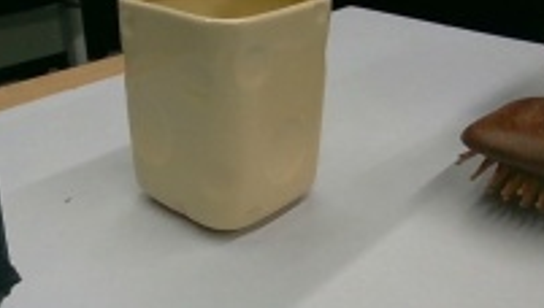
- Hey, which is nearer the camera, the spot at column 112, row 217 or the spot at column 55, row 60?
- the spot at column 112, row 217
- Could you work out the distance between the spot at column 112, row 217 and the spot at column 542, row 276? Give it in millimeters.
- 218 millimeters
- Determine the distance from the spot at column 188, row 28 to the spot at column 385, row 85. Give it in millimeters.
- 284 millimeters
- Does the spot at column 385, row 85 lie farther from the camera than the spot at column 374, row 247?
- yes
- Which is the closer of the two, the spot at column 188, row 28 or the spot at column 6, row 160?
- the spot at column 188, row 28
